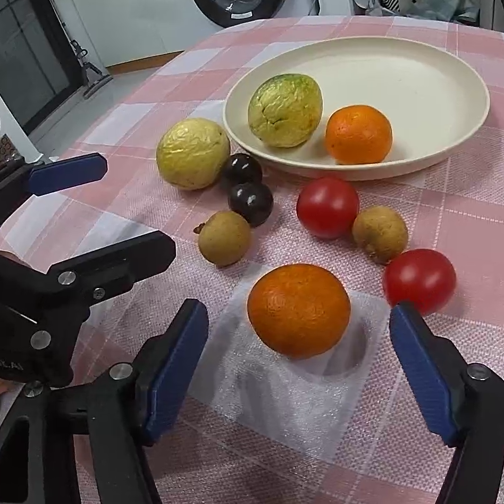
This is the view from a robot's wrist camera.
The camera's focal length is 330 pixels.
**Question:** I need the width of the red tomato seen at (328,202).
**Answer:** 2.9 centimetres.

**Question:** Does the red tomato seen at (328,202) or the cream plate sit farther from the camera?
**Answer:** The cream plate.

